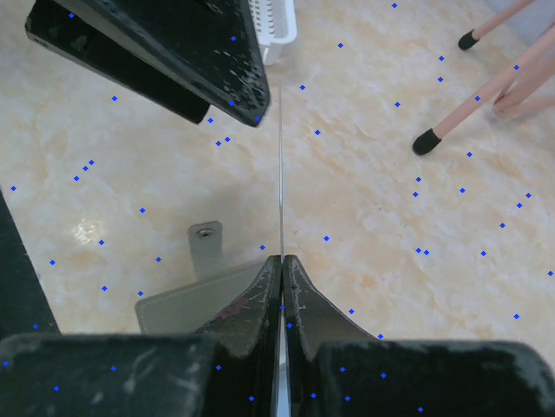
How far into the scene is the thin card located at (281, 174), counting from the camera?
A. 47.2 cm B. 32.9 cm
B

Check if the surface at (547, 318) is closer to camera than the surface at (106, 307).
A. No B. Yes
A

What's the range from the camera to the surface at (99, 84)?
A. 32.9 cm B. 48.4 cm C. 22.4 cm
A

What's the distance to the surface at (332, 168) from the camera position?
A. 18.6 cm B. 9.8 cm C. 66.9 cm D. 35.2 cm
D

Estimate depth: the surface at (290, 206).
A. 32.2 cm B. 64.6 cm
A

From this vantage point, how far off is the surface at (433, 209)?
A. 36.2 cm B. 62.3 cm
A

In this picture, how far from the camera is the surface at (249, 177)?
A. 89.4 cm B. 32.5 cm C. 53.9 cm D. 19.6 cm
B

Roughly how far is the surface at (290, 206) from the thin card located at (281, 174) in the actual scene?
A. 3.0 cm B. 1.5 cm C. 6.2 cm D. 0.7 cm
A

